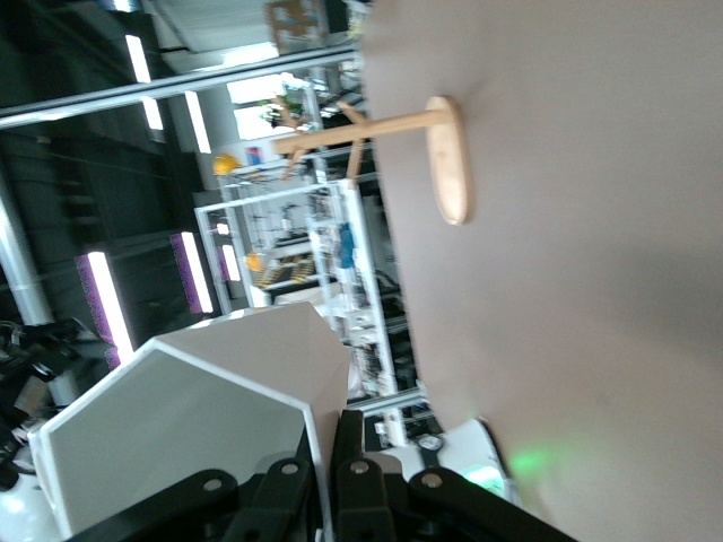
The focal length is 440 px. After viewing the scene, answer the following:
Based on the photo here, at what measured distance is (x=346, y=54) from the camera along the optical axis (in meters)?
1.295

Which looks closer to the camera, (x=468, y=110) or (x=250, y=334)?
(x=250, y=334)

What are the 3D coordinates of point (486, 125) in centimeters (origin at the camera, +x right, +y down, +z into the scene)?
(16.4, -19.8, 58.7)

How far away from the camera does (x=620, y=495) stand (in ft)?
1.525

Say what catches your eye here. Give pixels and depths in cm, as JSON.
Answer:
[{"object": "cup", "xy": [186, 424], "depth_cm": 17.9}, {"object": "rack", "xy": [390, 127], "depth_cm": 70.8}]

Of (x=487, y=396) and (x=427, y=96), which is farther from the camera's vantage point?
(x=487, y=396)

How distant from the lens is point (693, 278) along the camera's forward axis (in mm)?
312

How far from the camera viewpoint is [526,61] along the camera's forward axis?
0.458 meters

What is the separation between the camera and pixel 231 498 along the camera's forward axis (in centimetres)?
10.7

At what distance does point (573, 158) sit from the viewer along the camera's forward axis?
1.367 ft

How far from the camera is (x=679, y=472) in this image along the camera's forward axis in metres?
0.370

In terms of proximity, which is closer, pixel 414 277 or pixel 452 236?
pixel 452 236

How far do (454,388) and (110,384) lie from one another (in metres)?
1.034

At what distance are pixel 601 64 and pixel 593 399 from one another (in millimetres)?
338

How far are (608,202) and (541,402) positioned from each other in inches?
13.25

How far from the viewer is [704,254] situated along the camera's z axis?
0.978ft

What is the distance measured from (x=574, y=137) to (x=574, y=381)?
27.7cm

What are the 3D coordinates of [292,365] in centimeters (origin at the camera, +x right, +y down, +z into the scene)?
(-2.5, 3.1, 14.9)
